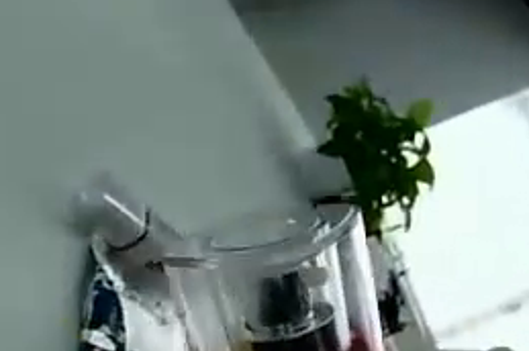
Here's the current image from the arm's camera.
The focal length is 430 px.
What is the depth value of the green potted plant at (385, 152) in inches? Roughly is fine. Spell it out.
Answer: Forty-one inches.
